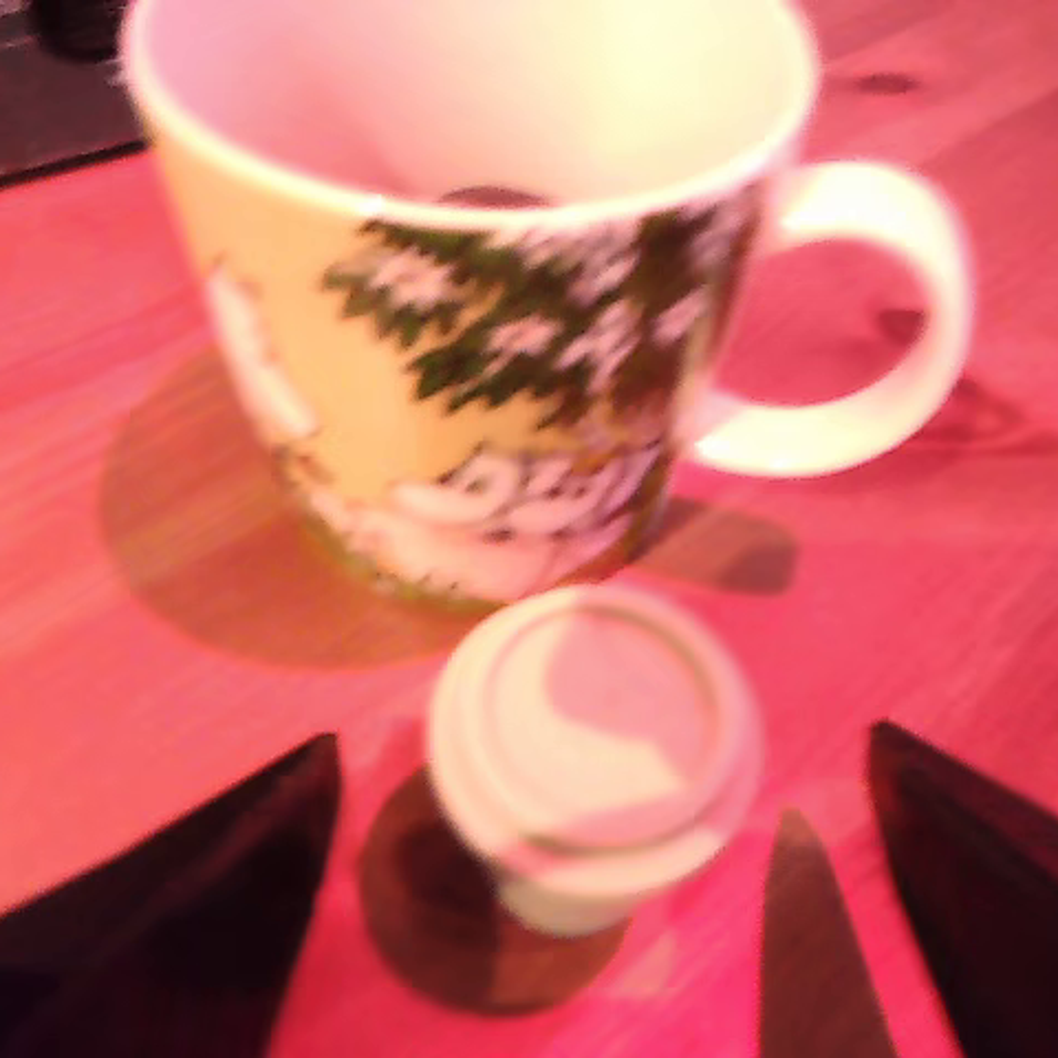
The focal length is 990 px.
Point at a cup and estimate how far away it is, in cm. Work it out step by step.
Pixel: (472, 384)
Edges: (208, 300), (970, 300)
Apparent size = 970 - 208 = 762 px
True size ~ 9.8 cm
Distance from the camera = focal length * true size / apparent size = 990 * 9.8 / 762 = 12.7 cm
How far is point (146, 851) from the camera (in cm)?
9.6
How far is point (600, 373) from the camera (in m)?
0.119
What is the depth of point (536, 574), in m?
0.155
